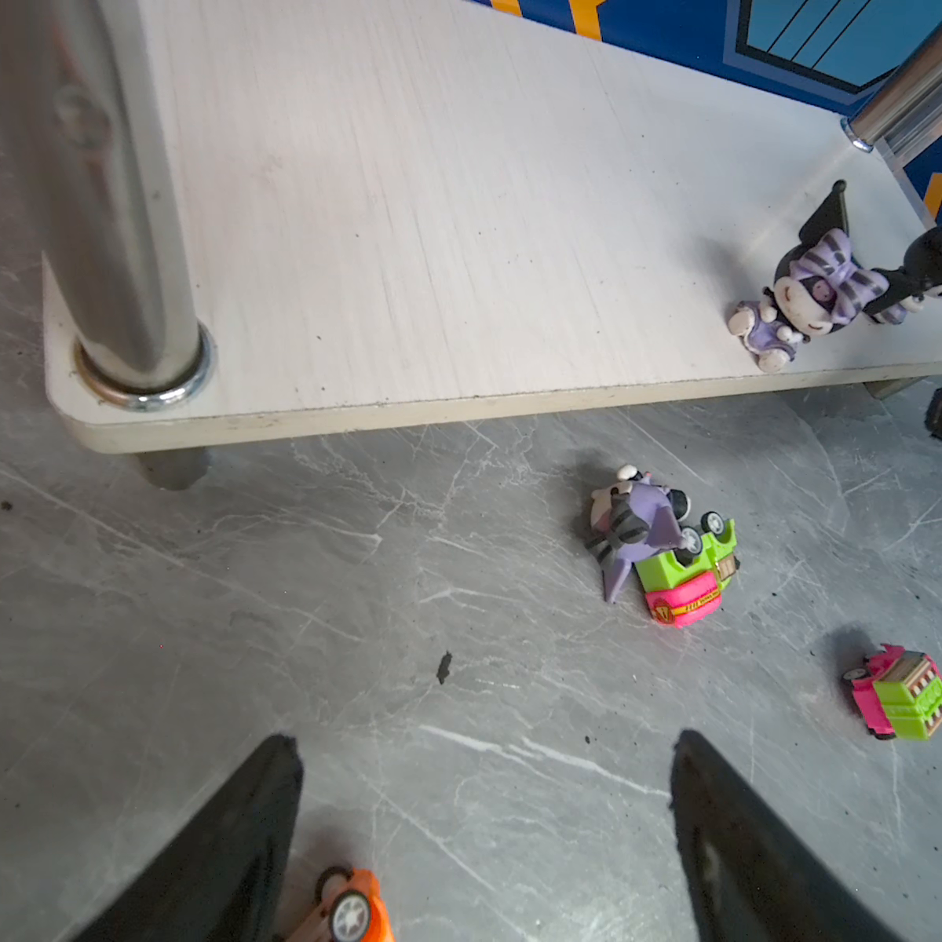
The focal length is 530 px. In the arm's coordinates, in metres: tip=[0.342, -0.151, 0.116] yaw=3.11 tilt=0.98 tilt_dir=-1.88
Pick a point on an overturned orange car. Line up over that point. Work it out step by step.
Overturned orange car: pixel (349, 909)
Spot straight below the gripper: (362, 753)
Gap right in the image: about -0.006 m
Gap up in the image: about -0.034 m
Image right, in the arm's axes = (cos(yaw), sin(yaw)) = (cos(3.11), sin(3.11)) = (-1.000, 0.032)
Image up, in the arm's axes = (-sin(yaw), cos(yaw)) = (-0.032, -1.000)
Move = gap right * image right + gap up * image up = -0.006 * (-1.000, 0.032) + (-0.034) * (-0.032, -1.000) = (0.007, 0.034) m
Goal = tip + move = (0.342, -0.151) + (0.007, 0.034) = (0.349, -0.117) m
Length of the move = sqrt(0.007^2 + 0.034^2) = 0.035 m
Already lined up (within 0.02 m)? 0.035 >= 0.02, so no
